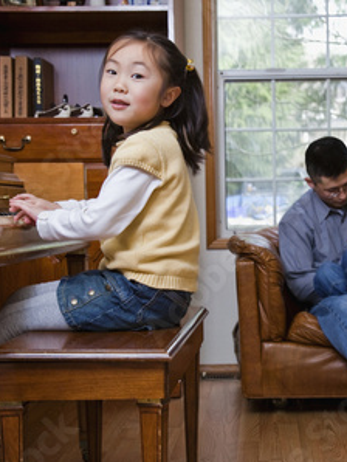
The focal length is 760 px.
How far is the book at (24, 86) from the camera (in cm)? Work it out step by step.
Edges: (23, 55), (23, 118)
Actual span: about 29.5 cm
Span in pixels = 118 - 55 = 63 px
Depth = focal length * actual span / span in pixels = 760 * 29.5 / 63 = 355.9 cm
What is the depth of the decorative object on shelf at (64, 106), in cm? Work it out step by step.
Edges: (34, 111), (103, 111)
Actual span: about 31.9 cm
Span in pixels = 103 - 34 = 69 px
Depth = focal length * actual span / span in pixels = 760 * 31.9 / 69 = 351.4 cm
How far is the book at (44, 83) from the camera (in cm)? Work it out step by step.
Edges: (36, 57), (38, 116)
Actual span: about 28.3 cm
Span in pixels = sqrt((38 - 36)^2 + (116 - 57)^2) = 59 px
Depth = focal length * actual span / span in pixels = 760 * 28.3 / 59 = 364.5 cm
